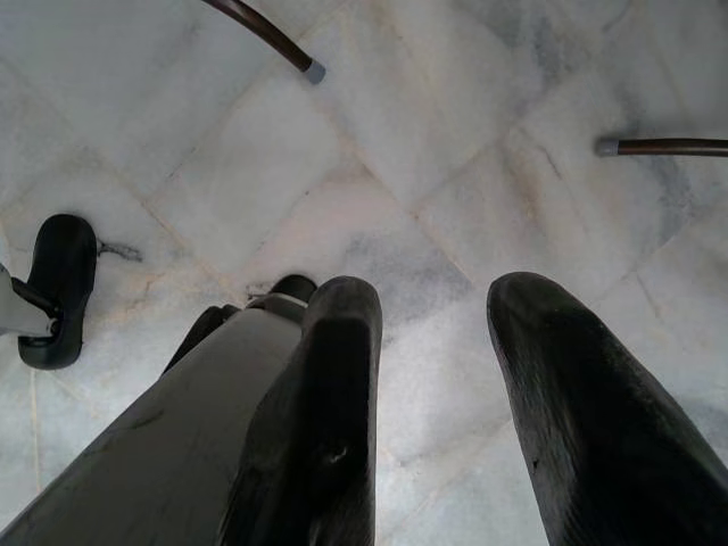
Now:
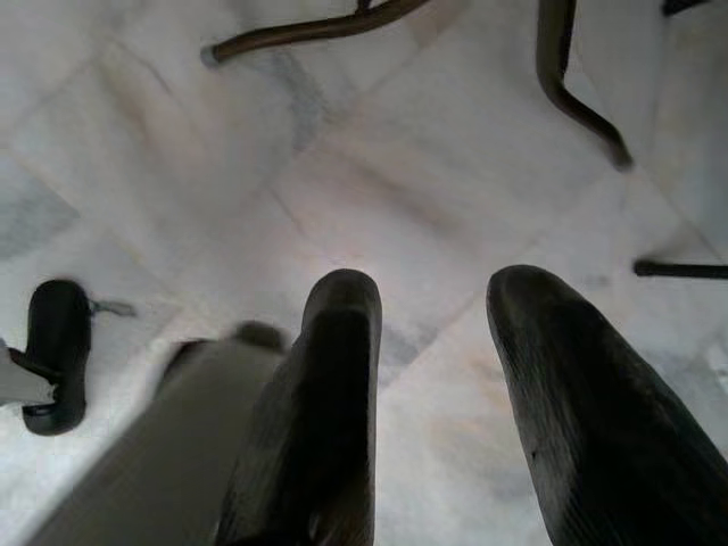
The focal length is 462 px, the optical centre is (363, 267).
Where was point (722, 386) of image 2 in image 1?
hidden
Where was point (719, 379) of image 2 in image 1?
hidden
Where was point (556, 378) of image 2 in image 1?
on the gripper
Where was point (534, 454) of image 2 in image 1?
on the gripper
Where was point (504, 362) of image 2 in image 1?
on the gripper
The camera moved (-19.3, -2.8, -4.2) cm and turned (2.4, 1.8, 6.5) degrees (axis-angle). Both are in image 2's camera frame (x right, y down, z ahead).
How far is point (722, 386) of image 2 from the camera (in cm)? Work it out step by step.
Same point in image 1: hidden, so can't triangulate
Depth by eye ≈ 72.7 cm
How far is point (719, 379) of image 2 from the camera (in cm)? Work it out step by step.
Same point in image 1: hidden, so can't triangulate
Depth by eye ≈ 72.6 cm
